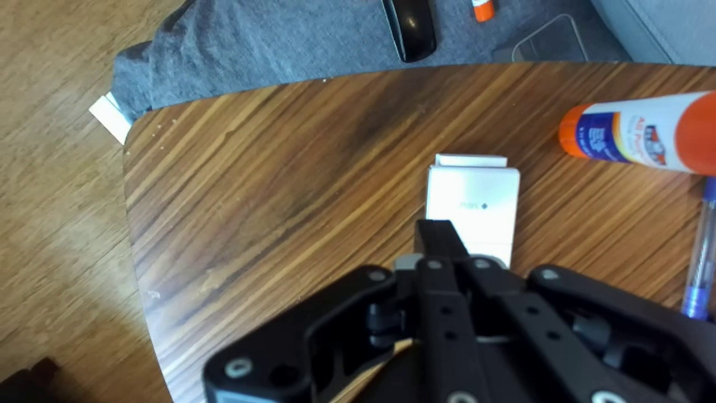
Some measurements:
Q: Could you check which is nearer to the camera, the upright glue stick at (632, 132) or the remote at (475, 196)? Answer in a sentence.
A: From the camera's viewpoint, the closer of the upright glue stick at (632, 132) and the remote at (475, 196) is the upright glue stick.
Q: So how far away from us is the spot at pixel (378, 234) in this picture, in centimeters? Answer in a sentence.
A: The spot at pixel (378, 234) has a depth from the camera of 21.9 centimeters.
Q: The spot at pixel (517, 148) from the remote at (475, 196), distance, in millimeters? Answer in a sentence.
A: The direct distance between the spot at pixel (517, 148) and the remote at (475, 196) works out to 39 millimeters.
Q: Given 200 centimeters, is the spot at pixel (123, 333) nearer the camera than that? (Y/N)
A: Y.
